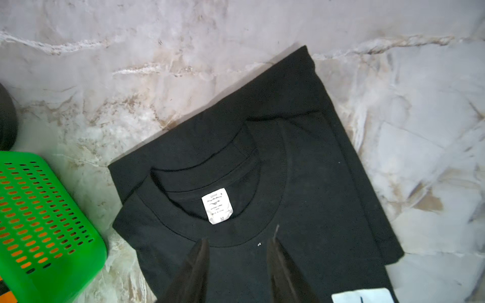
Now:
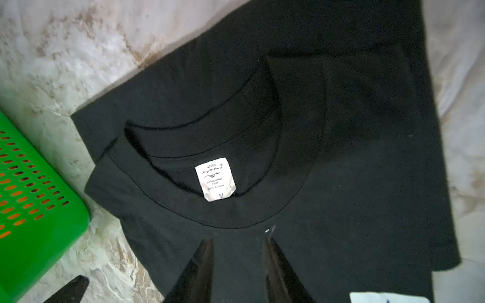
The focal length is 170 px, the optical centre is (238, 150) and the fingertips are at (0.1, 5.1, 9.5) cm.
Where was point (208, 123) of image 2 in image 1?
[210, 164]
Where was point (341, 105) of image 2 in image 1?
[294, 147]
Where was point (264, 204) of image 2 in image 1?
[255, 222]
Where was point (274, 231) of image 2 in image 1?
[264, 244]
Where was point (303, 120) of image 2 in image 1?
[273, 158]
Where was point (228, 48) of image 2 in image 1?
[222, 116]
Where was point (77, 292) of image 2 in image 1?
out of view
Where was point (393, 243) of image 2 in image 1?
[351, 242]
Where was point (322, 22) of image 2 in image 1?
[275, 101]
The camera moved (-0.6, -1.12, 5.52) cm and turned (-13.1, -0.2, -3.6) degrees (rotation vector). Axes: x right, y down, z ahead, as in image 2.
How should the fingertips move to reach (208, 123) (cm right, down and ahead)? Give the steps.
In image 1: (210, 164)
Lens distortion: small
Without the rotation = (210, 164) rotated by (13.1, 0.2, 3.6) degrees = (211, 123)
Parallax in x = 211 - 208 = 3 px, too small to triangulate
Depth ~ 12.8 cm
Right of the camera = (x - centre x) * depth / focal length = (208 - 238) * 12.8 / 170 = -2.3 cm
Down from the camera = (y - centre y) * depth / focal length = (123 - 150) * 12.8 / 170 = -2.0 cm
From the fingertips = (right, down, depth) - fingertips = (-2.3, -2.0, 12.8) - (0.1, 5.1, 9.5) = (-2.4, -7.1, 3.3) cm
Would the fingertips close on that exact spot? no
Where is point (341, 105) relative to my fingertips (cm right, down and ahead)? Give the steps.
In image 1: (294, 147)
Lens distortion: small
Without the rotation = (294, 147) rotated by (13.1, 0.2, 3.6) degrees = (298, 111)
Parallax in x = 298 - 341 = -43 px
Pixels from centre = 298 - 238 = 60 px
Depth = (focal length * move right - pixels from centre * move ahead) / parallax = (170 * (-0.6) - 60 * 5.52) / (-43) = (-102 - 331.2) / (-43) = -433.2 / (-43) = 10.1 cm
Right of the camera ~ 6.1 cm
Down from the camera ~ -2.5 cm
From the fingertips = (right, down, depth) - fingertips = (6.1, -2.5, 10.1) - (0.1, 5.1, 9.5) = (6.0, -7.6, 0.6) cm
Would the fingertips close on that exact spot? no
